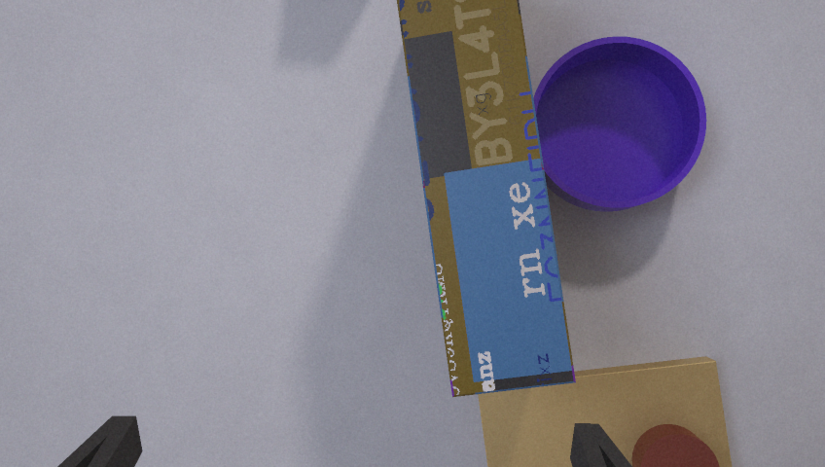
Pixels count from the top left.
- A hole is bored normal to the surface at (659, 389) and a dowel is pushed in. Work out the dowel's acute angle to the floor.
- 90°
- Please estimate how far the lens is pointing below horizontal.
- 83°
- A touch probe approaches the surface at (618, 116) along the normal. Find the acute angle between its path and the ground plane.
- 90°
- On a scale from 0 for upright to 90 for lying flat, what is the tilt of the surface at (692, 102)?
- 1°
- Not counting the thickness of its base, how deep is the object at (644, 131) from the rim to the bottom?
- 32 millimetres
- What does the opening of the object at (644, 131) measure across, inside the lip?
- 87 millimetres
